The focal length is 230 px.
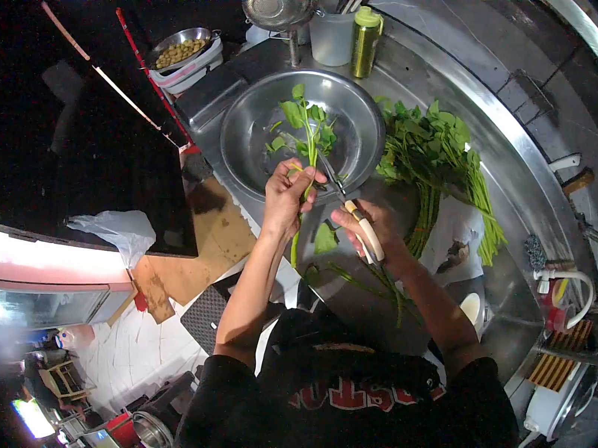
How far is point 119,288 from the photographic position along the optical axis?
1.312 metres

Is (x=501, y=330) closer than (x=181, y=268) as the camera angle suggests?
Yes

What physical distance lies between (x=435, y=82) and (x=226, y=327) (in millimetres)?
794

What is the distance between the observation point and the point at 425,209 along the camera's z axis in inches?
19.35

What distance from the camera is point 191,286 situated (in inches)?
52.45

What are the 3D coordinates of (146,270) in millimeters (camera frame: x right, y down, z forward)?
(-1070, 320, 1324)

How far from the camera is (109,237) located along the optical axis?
0.594 m

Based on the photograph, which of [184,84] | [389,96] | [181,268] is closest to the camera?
[389,96]

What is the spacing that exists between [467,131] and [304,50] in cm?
61.2

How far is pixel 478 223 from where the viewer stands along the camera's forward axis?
437 millimetres

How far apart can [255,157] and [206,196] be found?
3.146 ft

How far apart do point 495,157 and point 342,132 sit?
0.488m

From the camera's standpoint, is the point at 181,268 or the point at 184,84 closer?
the point at 184,84

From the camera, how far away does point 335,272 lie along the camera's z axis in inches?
20.86

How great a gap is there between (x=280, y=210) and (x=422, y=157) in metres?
0.405

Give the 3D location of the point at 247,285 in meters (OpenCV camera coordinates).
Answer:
(-0.078, 0.091, 0.331)

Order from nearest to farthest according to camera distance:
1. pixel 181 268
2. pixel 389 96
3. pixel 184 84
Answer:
pixel 389 96, pixel 184 84, pixel 181 268

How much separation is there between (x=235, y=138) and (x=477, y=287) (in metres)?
1.069

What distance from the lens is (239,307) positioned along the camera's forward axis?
0.333 metres

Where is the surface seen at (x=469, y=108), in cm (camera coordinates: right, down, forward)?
(47.5, -33.1, 45.1)

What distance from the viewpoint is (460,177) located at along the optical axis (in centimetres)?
48.4

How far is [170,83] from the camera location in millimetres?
702
